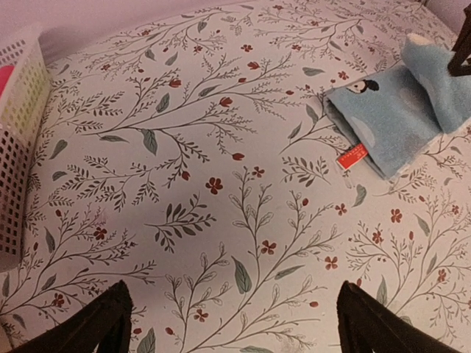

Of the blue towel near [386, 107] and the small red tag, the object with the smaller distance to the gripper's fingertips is the small red tag.
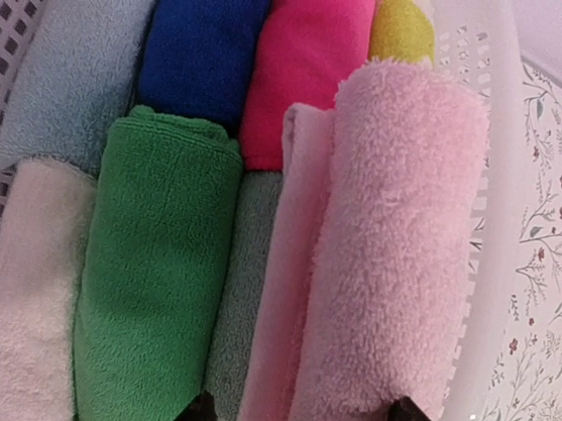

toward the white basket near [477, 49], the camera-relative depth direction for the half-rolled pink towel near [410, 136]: farther
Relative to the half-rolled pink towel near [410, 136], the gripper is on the left.
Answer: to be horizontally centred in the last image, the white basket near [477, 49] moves left.
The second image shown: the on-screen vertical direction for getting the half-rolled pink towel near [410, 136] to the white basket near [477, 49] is up
